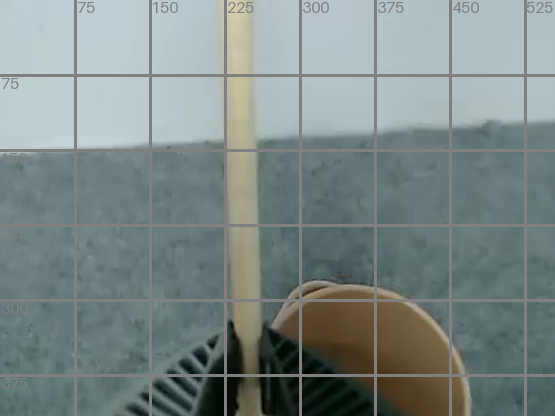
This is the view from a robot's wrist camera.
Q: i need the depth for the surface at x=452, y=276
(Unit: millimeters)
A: 390
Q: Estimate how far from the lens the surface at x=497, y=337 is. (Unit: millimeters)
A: 382
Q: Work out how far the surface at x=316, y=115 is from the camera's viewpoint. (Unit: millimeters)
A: 431
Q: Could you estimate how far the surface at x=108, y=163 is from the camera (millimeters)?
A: 369
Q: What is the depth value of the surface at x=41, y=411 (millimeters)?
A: 305
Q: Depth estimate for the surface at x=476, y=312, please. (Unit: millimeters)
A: 385
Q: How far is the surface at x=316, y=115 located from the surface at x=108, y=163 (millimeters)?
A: 157
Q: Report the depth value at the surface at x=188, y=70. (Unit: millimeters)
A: 403
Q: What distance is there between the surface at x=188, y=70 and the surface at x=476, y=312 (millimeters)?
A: 259
